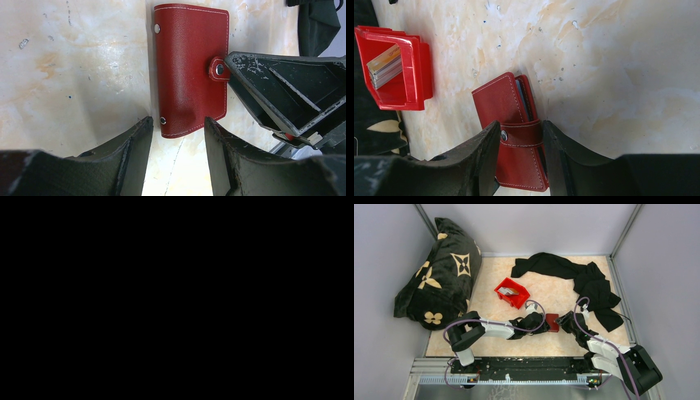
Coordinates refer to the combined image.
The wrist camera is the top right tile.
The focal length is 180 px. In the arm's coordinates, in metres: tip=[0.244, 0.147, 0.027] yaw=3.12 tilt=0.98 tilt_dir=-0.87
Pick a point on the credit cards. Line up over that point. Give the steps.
Credit cards: at (384, 65)
Going straight down, the gripper lands at: (522, 123)
Gap right in the image ≈ -0.292 m
Gap up in the image ≈ 0.046 m
Image right, in the arm's axes = (cos(yaw), sin(yaw)) = (cos(3.12), sin(3.12)) = (-1.000, 0.022)
Image up, in the arm's axes = (-sin(yaw), cos(yaw)) = (-0.022, -1.000)
Move = gap right × image right + gap up × image up = -0.292 × (-1.000, 0.022) + 0.046 × (-0.022, -1.000) = (0.291, -0.052) m
New position = tip + move = (0.244, 0.147) + (0.291, -0.052) = (0.535, 0.095) m
Distance to move = √(0.291² + (-0.052)²) = 0.296 m
Lined up already (within 0.02 m)? 0.296 ≥ 0.02, so no
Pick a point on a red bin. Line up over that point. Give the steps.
Red bin: at (415, 73)
Going straight down, the gripper lands at: (522, 123)
Gap right in the image ≈ -0.224 m
Gap up in the image ≈ 0.033 m
Image right, in the arm's axes = (cos(yaw), sin(yaw)) = (cos(3.12), sin(3.12)) = (-1.000, 0.022)
Image up, in the arm's axes = (-sin(yaw), cos(yaw)) = (-0.022, -1.000)
Move = gap right × image right + gap up × image up = -0.224 × (-1.000, 0.022) + 0.033 × (-0.022, -1.000) = (0.223, -0.038) m
New position = tip + move = (0.244, 0.147) + (0.223, -0.038) = (0.467, 0.109) m
Distance to move = √(0.223² + (-0.038)²) = 0.226 m
Lined up already (within 0.02 m)? 0.226 ≥ 0.02, so no
